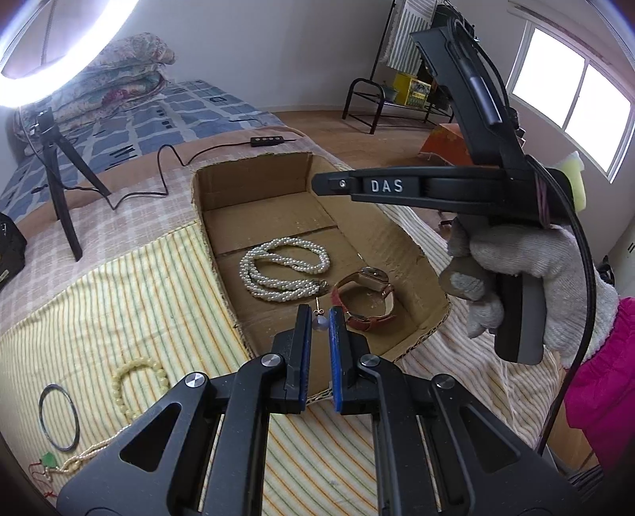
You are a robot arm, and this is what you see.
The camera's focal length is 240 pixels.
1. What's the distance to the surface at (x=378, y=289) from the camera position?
The surface at (x=378, y=289) is at a depth of 23.4 centimeters.
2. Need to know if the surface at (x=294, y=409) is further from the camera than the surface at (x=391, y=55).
No
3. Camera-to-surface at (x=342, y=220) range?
The surface at (x=342, y=220) is at a depth of 30.1 centimeters.
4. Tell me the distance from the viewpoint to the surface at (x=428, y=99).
The surface at (x=428, y=99) has a depth from the camera of 185.2 centimeters.
